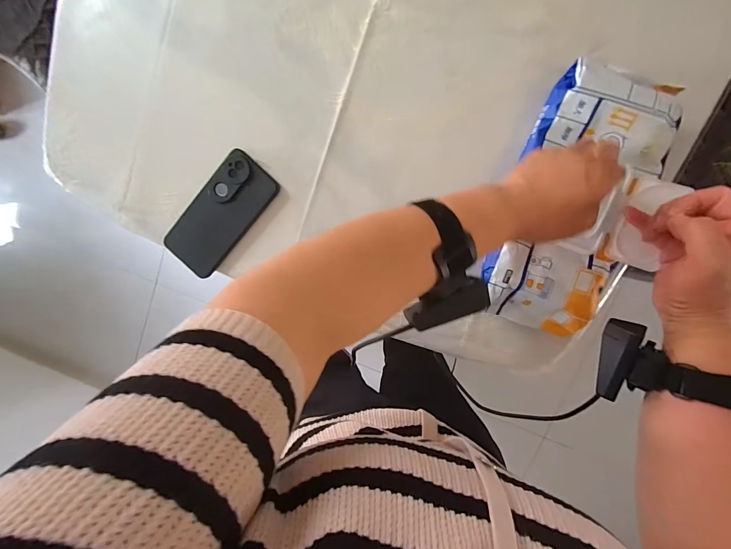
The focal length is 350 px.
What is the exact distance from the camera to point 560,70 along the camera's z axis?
0.388m

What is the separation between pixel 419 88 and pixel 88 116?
423 millimetres

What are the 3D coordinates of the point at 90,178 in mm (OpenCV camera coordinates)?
(-378, -132, 484)

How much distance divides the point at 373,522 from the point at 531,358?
1.208ft

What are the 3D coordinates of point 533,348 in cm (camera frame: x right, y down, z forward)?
(21.2, 9.4, 44.0)

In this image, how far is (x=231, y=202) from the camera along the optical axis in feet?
1.464

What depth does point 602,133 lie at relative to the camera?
34.9 cm

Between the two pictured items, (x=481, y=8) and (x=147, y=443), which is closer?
(x=147, y=443)

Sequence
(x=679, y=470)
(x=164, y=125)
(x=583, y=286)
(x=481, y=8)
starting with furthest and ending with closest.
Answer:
1. (x=164, y=125)
2. (x=481, y=8)
3. (x=583, y=286)
4. (x=679, y=470)

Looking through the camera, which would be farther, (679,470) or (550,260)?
(550,260)

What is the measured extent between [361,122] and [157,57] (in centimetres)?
26.9

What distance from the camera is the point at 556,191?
289 millimetres

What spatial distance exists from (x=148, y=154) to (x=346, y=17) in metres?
0.304

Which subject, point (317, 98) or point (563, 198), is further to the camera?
point (317, 98)

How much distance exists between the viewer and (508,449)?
4.076 ft

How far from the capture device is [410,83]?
41.4 cm

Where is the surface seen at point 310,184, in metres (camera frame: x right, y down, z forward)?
(-0.070, -0.113, 0.443)

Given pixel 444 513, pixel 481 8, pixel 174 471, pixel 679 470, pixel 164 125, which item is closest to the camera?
pixel 174 471

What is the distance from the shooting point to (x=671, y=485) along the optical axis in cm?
27.7

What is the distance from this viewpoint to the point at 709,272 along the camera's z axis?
266mm

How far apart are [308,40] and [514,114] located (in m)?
0.257

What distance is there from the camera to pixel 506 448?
1.243 metres

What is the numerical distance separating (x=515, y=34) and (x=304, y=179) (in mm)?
291
